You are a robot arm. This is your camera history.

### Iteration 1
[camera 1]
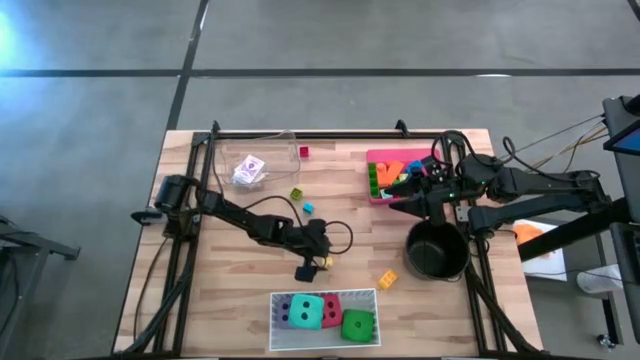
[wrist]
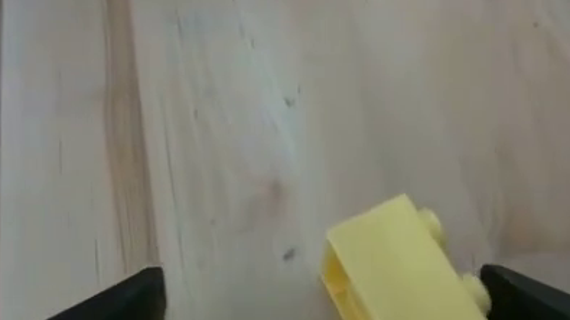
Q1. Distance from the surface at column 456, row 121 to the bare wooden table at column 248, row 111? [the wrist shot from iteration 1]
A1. Around 6.2 centimetres, point to point.

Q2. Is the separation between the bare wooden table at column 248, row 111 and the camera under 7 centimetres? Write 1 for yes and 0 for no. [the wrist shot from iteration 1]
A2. 0


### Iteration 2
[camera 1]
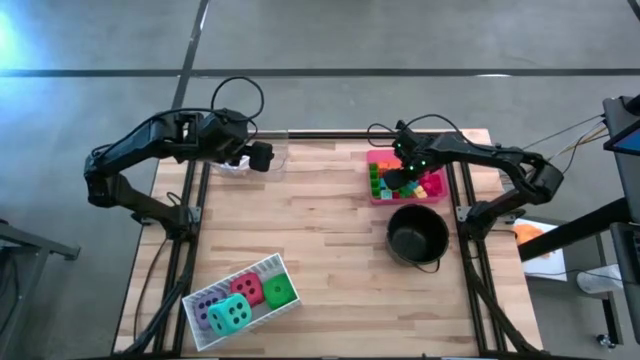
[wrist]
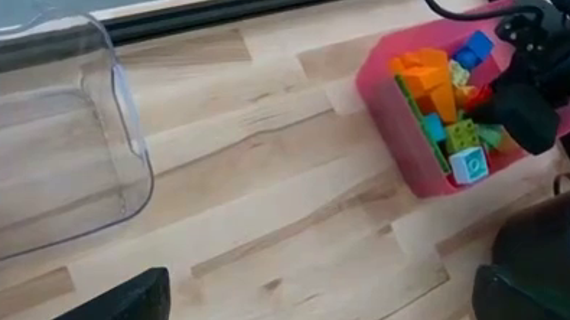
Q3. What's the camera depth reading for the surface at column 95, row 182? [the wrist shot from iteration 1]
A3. The surface at column 95, row 182 sits about 13.4 centimetres away.


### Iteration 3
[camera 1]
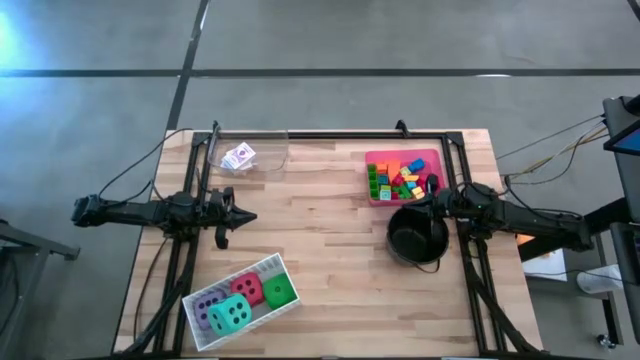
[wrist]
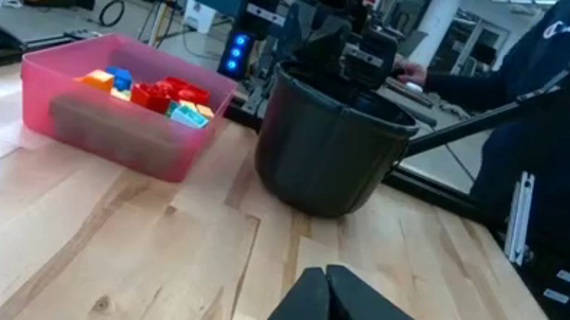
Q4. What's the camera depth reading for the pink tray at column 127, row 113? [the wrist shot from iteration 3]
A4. Estimated at 45.2 centimetres.

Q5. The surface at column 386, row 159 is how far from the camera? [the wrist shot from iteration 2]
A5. About 54.4 centimetres from the camera.

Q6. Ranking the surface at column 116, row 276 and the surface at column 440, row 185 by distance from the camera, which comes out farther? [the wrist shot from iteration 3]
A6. The surface at column 440, row 185, by depth.

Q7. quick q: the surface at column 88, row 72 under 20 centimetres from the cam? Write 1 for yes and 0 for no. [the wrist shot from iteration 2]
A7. 0

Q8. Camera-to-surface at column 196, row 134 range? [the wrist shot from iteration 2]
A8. It's 47.0 centimetres away.

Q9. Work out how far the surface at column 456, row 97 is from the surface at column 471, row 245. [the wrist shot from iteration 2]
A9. 17.8 centimetres or so.

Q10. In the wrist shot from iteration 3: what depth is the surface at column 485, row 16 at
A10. It's about 421.9 centimetres away.

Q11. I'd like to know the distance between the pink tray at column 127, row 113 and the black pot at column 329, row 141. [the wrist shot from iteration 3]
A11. Approximately 20.2 centimetres.

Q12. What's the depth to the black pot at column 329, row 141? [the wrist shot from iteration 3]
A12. The black pot at column 329, row 141 sits about 48.8 centimetres away.

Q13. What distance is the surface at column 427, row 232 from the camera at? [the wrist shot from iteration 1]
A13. Around 9.3 centimetres.

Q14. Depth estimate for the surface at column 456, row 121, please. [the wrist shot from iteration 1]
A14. Approximately 14.1 centimetres.

